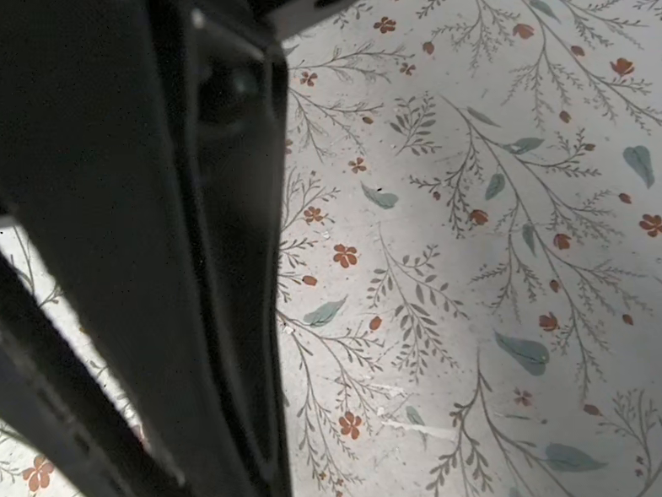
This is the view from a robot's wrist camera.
Please tell me whether the spot at pixel x=348, y=446 or the spot at pixel x=430, y=288 is farther from the camera.
The spot at pixel x=430, y=288
Estimate the camera's range to the spot at pixel x=408, y=190. I need it in centimeters.
41.0 cm
Is the camera closer to the spot at pixel x=257, y=490 than to the spot at pixel x=429, y=345? Answer yes or no.
Yes
What's the straight distance from the spot at pixel x=257, y=490 over to the spot at pixel x=429, y=345? I need it in centimeters.
28.6 cm
What's the camera depth reading for the spot at pixel x=604, y=367? I need it in centimeters.
36.2 cm
camera to the spot at pixel x=643, y=231 distance pls
I need it in centimeters.
40.7 cm
Find the distance between the spot at pixel x=604, y=367 and the spot at pixel x=348, y=446. I need it in centimeters.
15.9 cm
